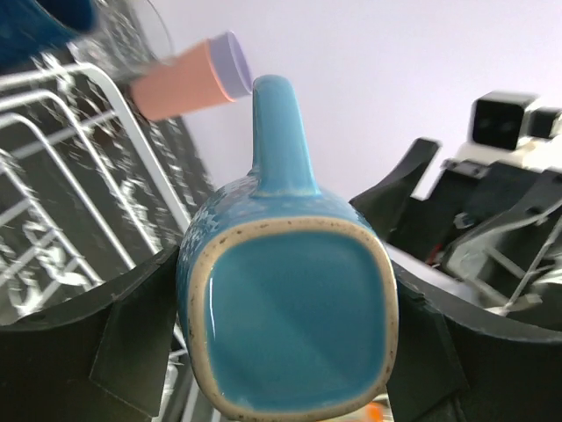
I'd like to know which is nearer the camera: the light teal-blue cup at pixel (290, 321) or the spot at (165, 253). The light teal-blue cup at pixel (290, 321)
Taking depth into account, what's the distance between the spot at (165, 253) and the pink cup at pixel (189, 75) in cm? Roughly 38.3 cm
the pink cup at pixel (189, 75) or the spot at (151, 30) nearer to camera The pink cup at pixel (189, 75)
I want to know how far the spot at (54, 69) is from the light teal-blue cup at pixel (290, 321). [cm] Roughly 40.0 cm
